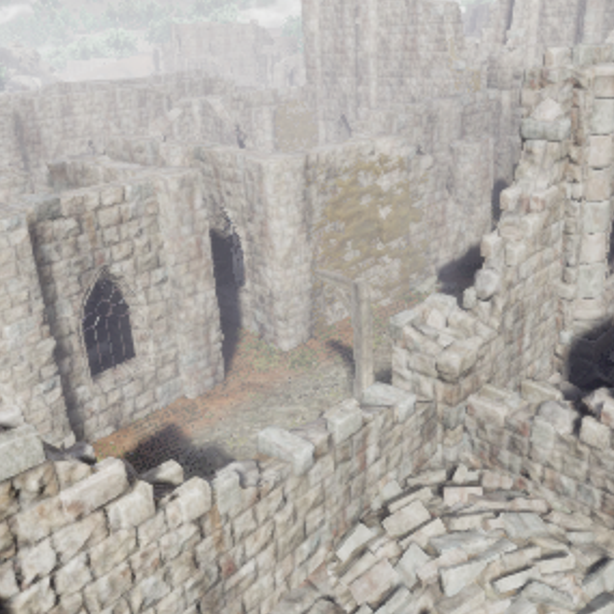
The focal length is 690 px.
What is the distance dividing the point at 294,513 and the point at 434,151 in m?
26.4

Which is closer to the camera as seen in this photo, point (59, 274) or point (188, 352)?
point (59, 274)

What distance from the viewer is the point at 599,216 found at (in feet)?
46.4

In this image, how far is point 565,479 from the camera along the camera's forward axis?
11272 mm

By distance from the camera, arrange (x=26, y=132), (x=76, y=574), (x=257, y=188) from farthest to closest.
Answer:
(x=26, y=132) > (x=257, y=188) > (x=76, y=574)

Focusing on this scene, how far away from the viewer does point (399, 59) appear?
40546 mm

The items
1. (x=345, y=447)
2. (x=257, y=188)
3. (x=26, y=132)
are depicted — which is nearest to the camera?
(x=345, y=447)

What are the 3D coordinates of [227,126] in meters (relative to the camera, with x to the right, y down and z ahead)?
(-4.52, -10.25, 38.78)

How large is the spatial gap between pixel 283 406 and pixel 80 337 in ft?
18.6

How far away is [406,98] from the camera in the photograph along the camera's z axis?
135ft

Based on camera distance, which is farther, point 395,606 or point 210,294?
point 210,294

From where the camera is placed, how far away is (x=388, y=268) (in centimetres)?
2464

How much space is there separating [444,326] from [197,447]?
770 centimetres

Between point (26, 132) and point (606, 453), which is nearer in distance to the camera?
point (606, 453)

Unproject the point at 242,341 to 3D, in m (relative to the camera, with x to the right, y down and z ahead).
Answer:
(-2.19, 1.14, 23.18)

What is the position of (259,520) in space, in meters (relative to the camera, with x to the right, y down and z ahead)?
(-0.64, 2.86, 9.29)

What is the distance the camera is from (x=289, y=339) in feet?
73.1

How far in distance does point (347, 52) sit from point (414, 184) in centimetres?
2185

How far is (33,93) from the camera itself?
46.7m

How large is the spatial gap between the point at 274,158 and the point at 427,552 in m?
13.5

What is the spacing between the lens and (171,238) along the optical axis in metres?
18.0

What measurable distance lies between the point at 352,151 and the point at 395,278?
512cm

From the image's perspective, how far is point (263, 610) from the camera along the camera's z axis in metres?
9.83
